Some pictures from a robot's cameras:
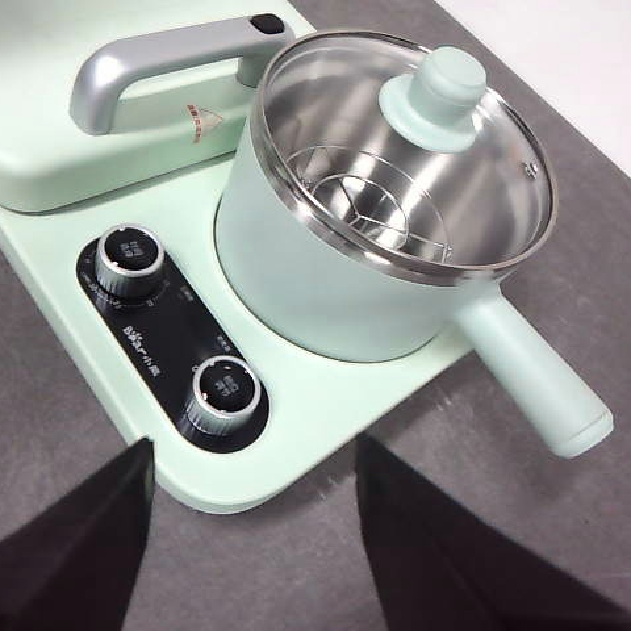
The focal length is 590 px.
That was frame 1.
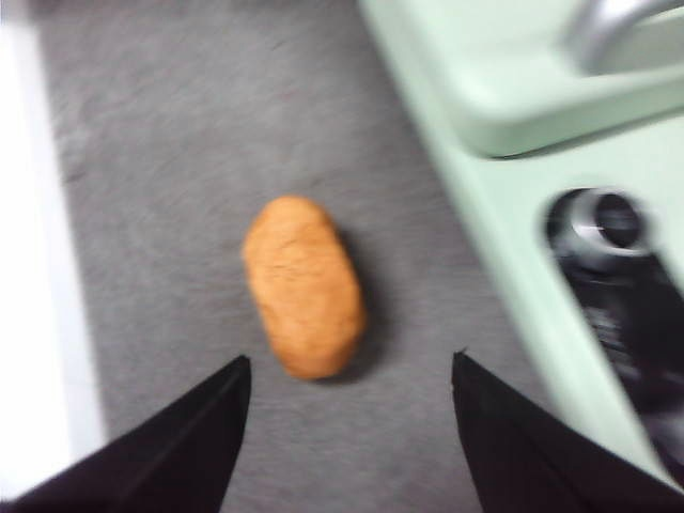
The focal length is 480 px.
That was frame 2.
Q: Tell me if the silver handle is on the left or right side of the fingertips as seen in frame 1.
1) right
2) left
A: 2
